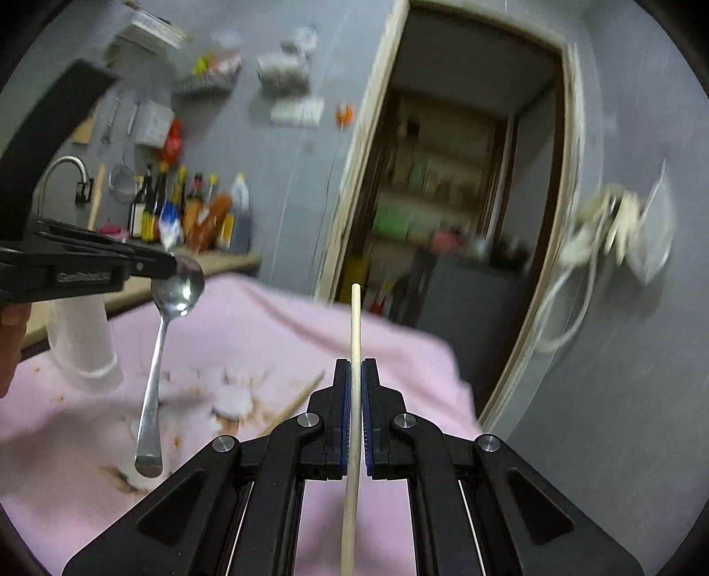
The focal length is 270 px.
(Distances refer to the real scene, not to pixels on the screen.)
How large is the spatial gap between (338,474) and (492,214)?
207.3 cm

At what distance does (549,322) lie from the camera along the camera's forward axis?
2.407 feet

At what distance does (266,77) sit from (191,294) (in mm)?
835

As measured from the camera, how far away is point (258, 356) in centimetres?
31.6

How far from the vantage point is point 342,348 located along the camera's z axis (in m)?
0.369

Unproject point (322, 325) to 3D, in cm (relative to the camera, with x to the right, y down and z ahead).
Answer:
(-4.4, 4.5, 41.1)

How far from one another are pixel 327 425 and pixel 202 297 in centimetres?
42.0

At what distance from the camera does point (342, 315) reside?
461 mm

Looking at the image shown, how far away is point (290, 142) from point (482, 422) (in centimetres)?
122.4

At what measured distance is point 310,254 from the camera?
2.738 feet

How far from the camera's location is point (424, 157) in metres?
1.865

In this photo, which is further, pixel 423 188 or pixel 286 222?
pixel 423 188

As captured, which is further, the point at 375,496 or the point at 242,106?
the point at 242,106

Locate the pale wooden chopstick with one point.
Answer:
(355, 323)

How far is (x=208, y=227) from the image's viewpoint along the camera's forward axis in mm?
715

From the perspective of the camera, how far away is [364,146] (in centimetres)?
75.1

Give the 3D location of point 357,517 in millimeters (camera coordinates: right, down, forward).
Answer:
(4, 155, 144)

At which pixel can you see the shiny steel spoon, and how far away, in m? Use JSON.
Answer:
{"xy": [177, 288], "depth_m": 0.171}

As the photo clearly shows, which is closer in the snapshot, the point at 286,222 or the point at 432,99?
the point at 286,222
